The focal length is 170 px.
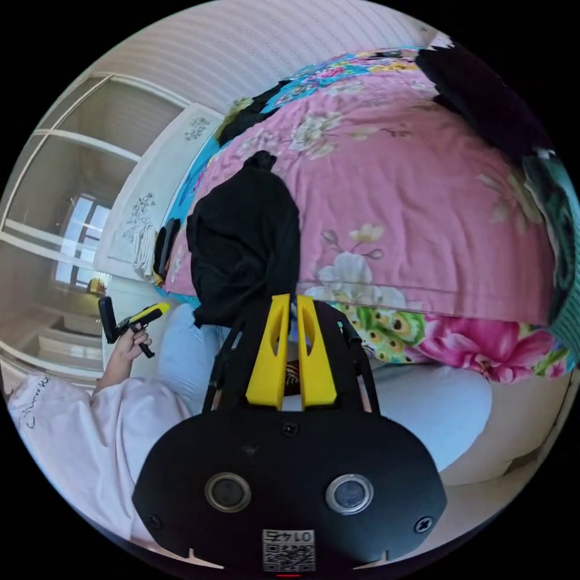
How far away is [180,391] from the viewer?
1.092ft

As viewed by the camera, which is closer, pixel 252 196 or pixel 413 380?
pixel 413 380

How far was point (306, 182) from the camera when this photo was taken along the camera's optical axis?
0.966ft

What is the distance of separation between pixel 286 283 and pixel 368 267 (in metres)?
0.127

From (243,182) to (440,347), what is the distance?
0.491 meters

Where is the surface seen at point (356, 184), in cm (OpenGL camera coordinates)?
(10.5, 17.9, -22.7)

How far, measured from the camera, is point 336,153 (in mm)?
258

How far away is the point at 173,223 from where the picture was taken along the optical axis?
2.644 ft

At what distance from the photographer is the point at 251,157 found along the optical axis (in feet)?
1.309

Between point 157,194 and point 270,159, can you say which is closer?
point 270,159

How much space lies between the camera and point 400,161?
0.179m

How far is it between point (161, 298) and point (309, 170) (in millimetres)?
1543

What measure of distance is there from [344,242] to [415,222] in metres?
0.104

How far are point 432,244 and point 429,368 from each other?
179 millimetres

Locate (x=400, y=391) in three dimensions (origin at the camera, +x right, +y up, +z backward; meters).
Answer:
(0.157, -0.136, -0.191)

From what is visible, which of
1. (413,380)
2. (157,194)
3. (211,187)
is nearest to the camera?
(413,380)

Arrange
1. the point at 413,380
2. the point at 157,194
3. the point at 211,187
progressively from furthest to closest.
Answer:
the point at 157,194
the point at 211,187
the point at 413,380

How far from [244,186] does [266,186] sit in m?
0.061

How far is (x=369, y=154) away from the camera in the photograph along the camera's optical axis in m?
0.213

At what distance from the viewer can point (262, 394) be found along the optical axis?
60mm

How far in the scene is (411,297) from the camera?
0.599 feet

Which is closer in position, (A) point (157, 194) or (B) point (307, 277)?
(B) point (307, 277)

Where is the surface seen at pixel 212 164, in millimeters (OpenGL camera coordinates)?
(-458, 778, -760)
